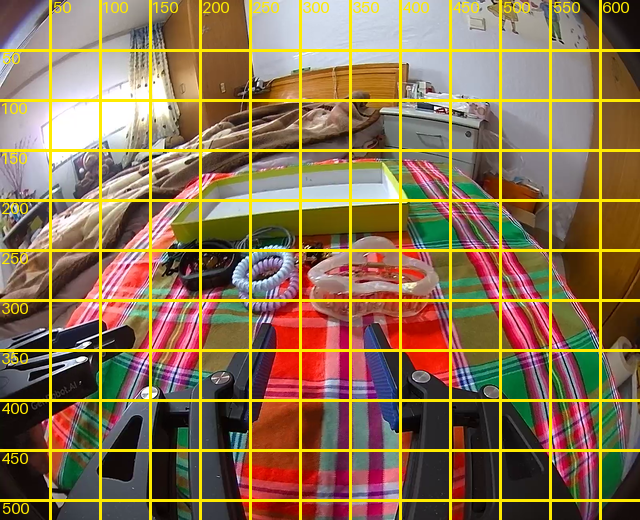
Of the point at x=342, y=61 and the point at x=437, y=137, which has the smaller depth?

The point at x=437, y=137.

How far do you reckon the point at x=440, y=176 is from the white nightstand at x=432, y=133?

~0.557 meters.

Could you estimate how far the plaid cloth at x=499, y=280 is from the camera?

~0.184 meters.

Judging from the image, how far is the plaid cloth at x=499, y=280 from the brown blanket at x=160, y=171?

~1.086 meters.

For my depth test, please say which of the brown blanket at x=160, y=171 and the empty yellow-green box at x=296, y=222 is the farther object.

The brown blanket.

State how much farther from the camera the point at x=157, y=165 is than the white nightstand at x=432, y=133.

~0.148 meters.

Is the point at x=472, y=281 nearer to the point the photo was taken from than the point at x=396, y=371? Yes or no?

No.

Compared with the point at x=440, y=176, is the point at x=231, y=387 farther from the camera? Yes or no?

No.

